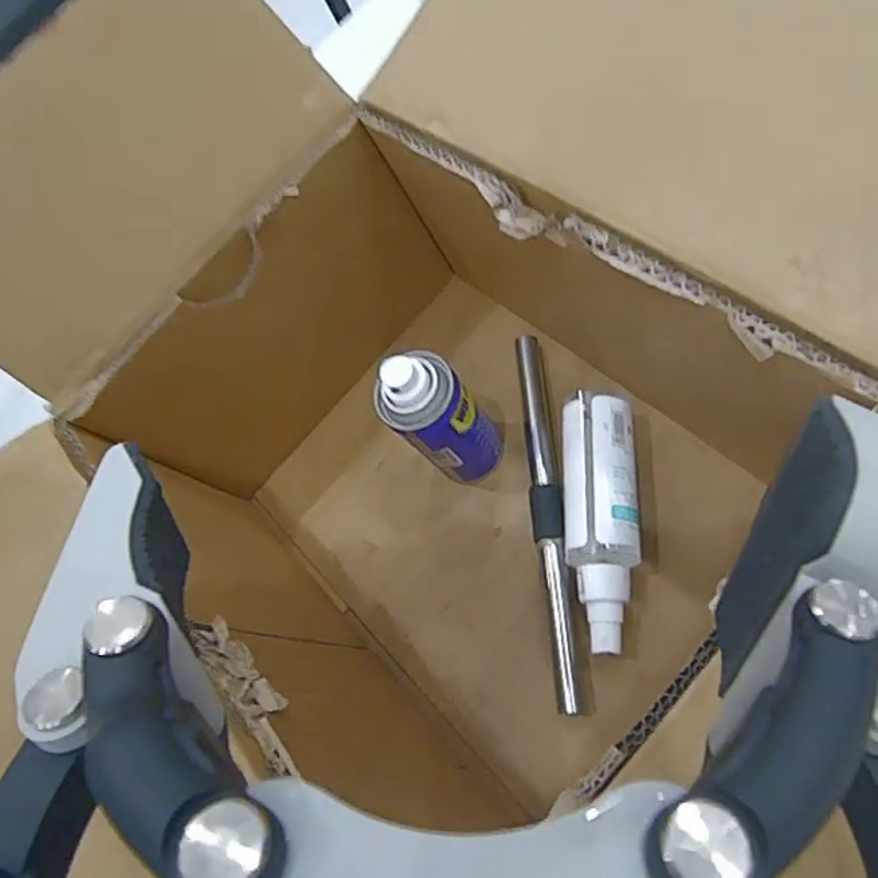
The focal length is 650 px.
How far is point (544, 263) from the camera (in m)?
0.334
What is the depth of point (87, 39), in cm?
30.2
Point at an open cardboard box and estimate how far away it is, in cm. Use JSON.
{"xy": [732, 113], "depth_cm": 24.9}
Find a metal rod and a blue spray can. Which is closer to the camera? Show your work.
Metal rod: at (547, 530), depth ≈ 35.7 cm
Blue spray can: at (441, 418), depth ≈ 32.3 cm
Comparison: 32.3 < 35.7
Closer: blue spray can
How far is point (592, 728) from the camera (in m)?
0.327
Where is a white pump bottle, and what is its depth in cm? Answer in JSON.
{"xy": [604, 502], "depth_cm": 33.4}
